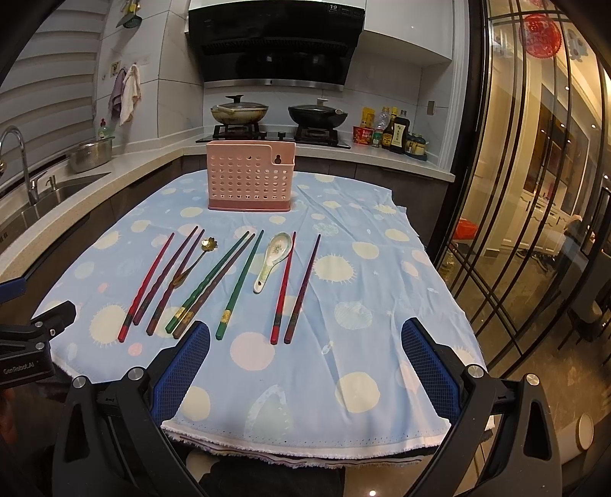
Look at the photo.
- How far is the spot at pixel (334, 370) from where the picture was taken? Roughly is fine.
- Around 22 cm.
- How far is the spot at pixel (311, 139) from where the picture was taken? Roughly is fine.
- Around 109 cm.
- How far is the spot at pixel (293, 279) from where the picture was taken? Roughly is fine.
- Around 33 cm.
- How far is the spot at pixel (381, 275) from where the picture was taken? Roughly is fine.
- Around 36 cm.
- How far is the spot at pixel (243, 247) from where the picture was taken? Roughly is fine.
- Around 37 cm.
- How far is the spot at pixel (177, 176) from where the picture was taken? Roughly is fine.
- Around 91 cm.
